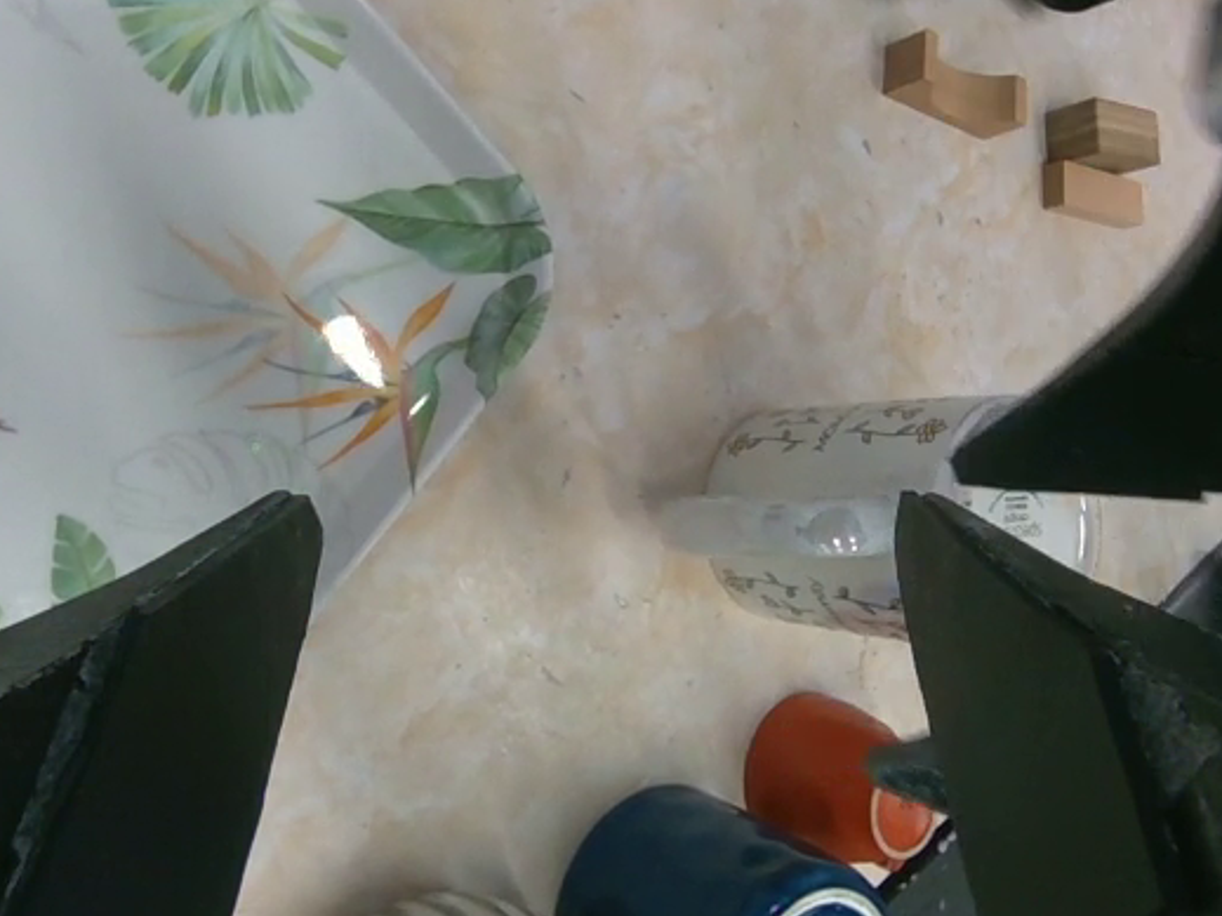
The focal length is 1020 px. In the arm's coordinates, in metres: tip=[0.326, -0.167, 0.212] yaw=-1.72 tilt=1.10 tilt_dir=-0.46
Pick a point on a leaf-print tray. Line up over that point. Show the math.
Leaf-print tray: pixel (69, 248)
Where the gripper would land: (273, 527)
Gap right in the image ≈ -0.063 m
Gap up in the image ≈ 0.076 m
Image right, in the arm's axes = (cos(yaw), sin(yaw)) = (cos(-1.72), sin(-1.72)) = (-0.149, -0.989)
Image up, in the arm's axes = (-sin(yaw), cos(yaw)) = (0.989, -0.149)
Move = gap right × image right + gap up × image up = -0.063 × (-0.149, -0.989) + 0.076 × (0.989, -0.149) = (0.085, 0.051) m
New position = tip + move = (0.326, -0.167) + (0.085, 0.051) = (0.411, -0.116) m
Length of the move = √(0.085² + 0.051²) = 0.099 m
Already lined up (within 0.02 m)? 0.099 ≥ 0.02, so no
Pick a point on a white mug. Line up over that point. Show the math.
White mug: pixel (789, 519)
Where the gripper would land: (273, 527)
Gap right in the image ≈ 0.143 m
Gap up in the image ≈ 0.003 m
Image right, in the arm's axes = (cos(yaw), sin(yaw)) = (cos(-1.72), sin(-1.72)) = (-0.149, -0.989)
Image up, in the arm's axes = (-sin(yaw), cos(yaw)) = (0.989, -0.149)
Move = gap right × image right + gap up × image up = 0.143 × (-0.149, -0.989) + 0.003 × (0.989, -0.149) = (-0.018, -0.142) m
New position = tip + move = (0.326, -0.167) + (-0.018, -0.142) = (0.308, -0.309) m
Length of the move = √((-0.018)² + (-0.142)²) = 0.143 m
Already lined up (within 0.02 m)? 0.143 ≥ 0.02, so no
